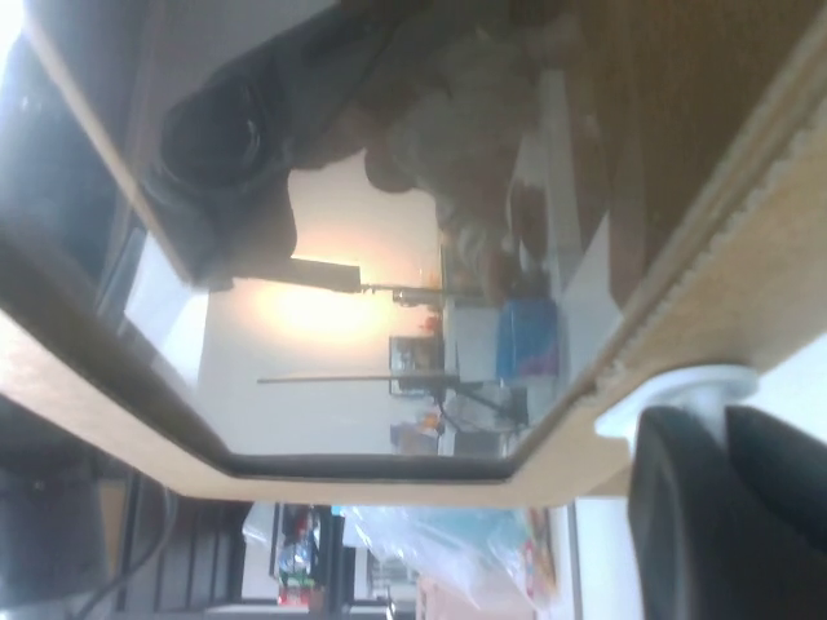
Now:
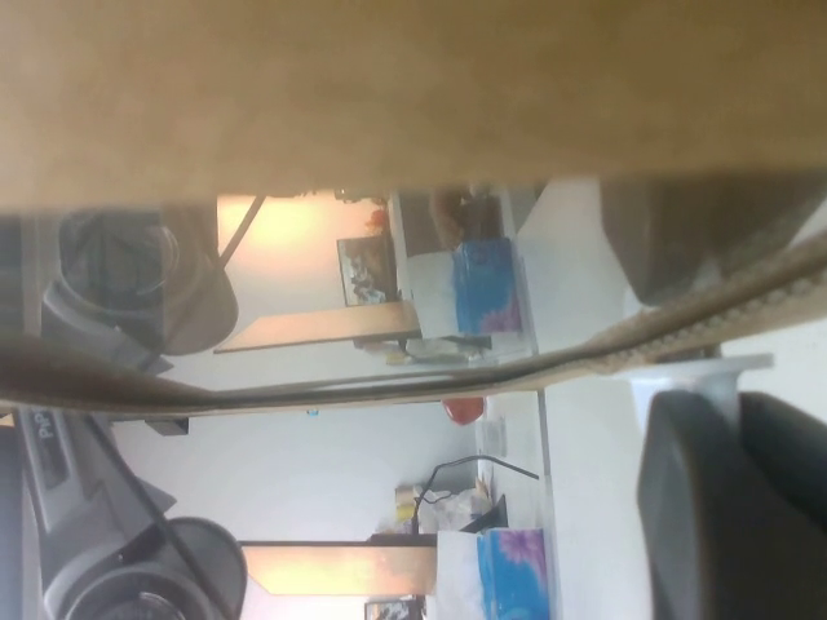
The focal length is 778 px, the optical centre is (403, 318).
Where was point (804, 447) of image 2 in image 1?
on the gripper
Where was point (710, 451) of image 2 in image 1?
on the gripper
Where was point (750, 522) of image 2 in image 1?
on the gripper
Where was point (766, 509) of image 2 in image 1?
on the gripper
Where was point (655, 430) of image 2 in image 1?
on the gripper
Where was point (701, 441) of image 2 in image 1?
on the gripper
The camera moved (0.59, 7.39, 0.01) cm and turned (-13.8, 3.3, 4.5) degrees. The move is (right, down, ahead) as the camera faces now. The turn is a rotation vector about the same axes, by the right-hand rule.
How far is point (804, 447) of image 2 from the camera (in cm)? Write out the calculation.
Match in image 1: it moves with the camera, so can't triangulate
Depth by eye ≈ 9.5 cm
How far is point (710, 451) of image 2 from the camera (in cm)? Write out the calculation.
Match in image 1: it moves with the camera, so can't triangulate
Depth by eye ≈ 9.3 cm
